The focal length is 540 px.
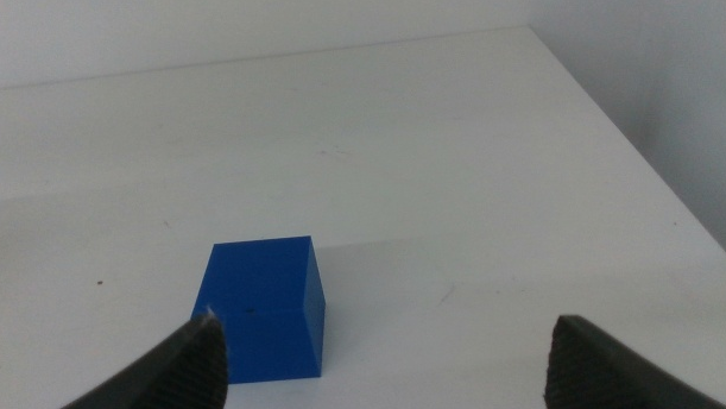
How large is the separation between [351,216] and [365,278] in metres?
0.061

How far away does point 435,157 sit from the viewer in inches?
16.47

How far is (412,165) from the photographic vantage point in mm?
412

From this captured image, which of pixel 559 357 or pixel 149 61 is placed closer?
pixel 559 357

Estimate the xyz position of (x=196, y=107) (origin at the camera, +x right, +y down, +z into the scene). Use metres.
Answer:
(-0.164, -0.096, 0.532)

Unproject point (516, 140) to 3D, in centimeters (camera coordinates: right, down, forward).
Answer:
(12.1, -5.0, 42.5)

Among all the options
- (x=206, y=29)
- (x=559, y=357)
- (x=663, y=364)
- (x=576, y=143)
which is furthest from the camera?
(x=206, y=29)

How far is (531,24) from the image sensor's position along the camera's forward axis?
2.005 feet

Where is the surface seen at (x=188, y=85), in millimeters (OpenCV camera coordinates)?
(-186, -127, 575)

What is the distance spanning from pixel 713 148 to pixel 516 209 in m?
0.304

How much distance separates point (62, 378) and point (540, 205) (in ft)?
0.994

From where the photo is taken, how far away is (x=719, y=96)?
0.516 m

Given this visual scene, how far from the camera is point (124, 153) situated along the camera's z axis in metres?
0.472

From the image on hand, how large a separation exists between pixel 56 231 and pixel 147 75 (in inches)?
10.66

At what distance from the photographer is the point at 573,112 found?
45.1 cm

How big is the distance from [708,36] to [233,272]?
50.9cm

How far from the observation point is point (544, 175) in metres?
0.386

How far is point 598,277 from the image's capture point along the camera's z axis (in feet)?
1.002

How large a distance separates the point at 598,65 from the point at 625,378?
63.4cm

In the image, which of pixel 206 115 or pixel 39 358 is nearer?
pixel 39 358

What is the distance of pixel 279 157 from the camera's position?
44.1 centimetres

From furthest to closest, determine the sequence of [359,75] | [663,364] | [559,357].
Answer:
1. [359,75]
2. [663,364]
3. [559,357]

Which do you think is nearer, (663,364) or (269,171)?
(663,364)
